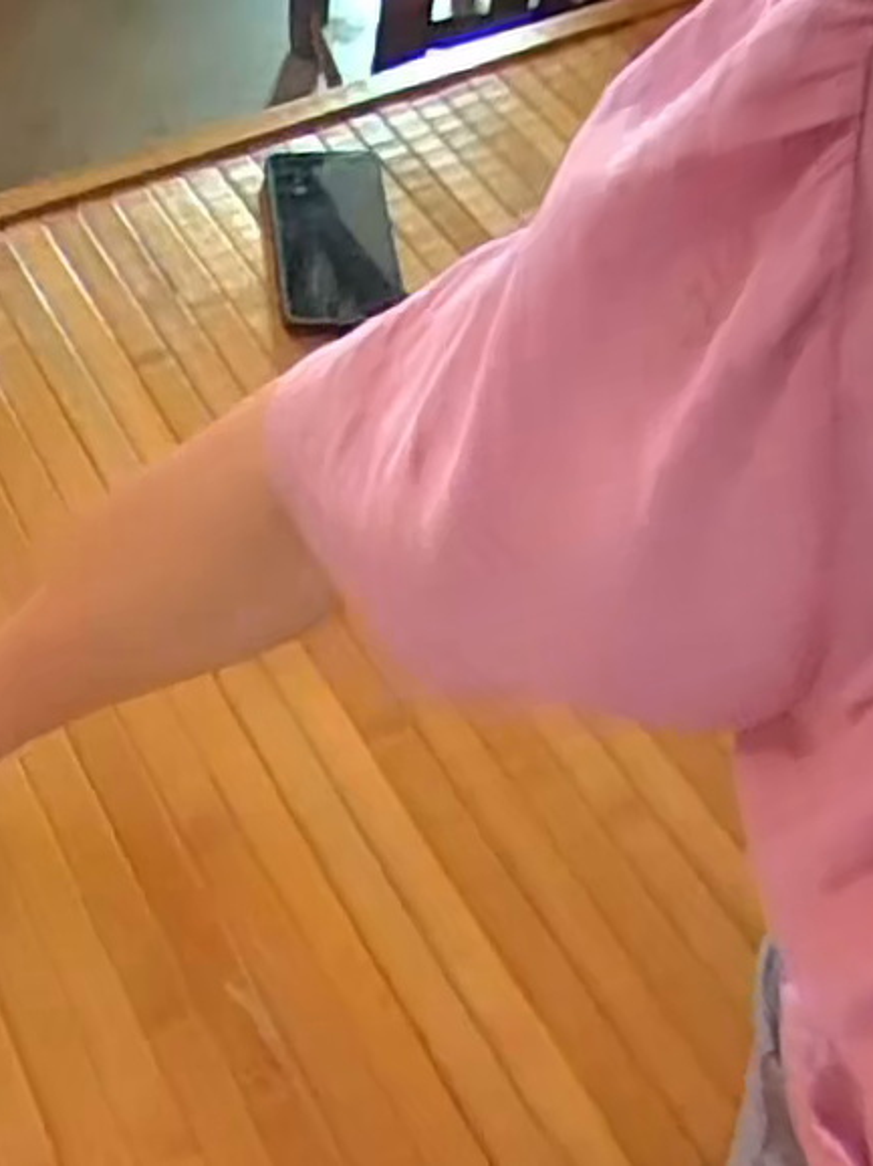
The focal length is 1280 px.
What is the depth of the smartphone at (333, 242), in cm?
85.7
